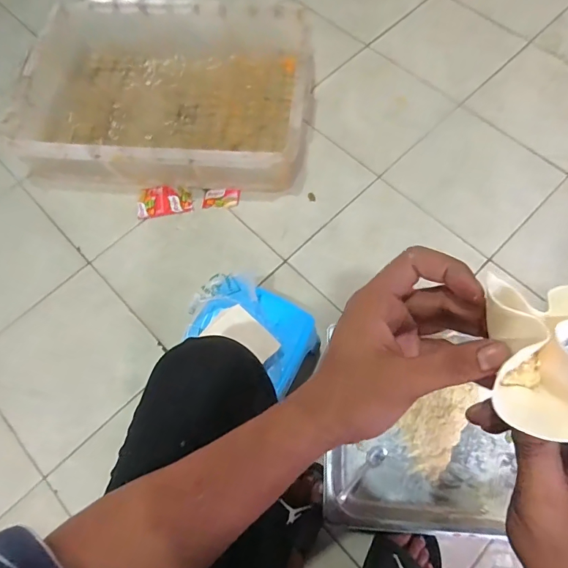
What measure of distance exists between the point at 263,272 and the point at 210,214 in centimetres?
19.8

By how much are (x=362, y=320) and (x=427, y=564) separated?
592mm

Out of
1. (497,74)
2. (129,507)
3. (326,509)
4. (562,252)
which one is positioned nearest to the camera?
(129,507)

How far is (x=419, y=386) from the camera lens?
0.230 m

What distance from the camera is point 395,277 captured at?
0.247 m

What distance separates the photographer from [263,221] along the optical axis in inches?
36.27

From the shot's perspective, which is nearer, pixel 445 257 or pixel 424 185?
pixel 445 257

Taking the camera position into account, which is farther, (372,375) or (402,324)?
(402,324)

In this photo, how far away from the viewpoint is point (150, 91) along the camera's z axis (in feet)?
3.570

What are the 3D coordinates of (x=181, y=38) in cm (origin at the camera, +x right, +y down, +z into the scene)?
(-27.1, -64.8, 110.6)

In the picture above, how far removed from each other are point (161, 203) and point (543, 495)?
2.995ft

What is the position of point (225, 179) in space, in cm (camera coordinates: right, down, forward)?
(-13.6, -24.0, 95.9)

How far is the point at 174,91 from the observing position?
3.556 feet

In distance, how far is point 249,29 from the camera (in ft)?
3.521

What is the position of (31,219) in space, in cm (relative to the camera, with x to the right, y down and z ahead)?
(-58.3, -14.9, 96.2)

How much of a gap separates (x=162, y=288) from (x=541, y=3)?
4.294 ft

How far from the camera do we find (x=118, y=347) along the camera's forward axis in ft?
2.740

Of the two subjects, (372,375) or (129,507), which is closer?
(372,375)

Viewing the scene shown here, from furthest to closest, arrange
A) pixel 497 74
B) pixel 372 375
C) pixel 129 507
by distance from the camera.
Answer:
pixel 497 74 > pixel 129 507 > pixel 372 375

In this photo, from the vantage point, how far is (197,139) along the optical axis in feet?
3.400

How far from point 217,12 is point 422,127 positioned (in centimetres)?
59.5

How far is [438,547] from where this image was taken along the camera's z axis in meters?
0.657

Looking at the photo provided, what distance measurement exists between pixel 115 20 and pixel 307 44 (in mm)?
586
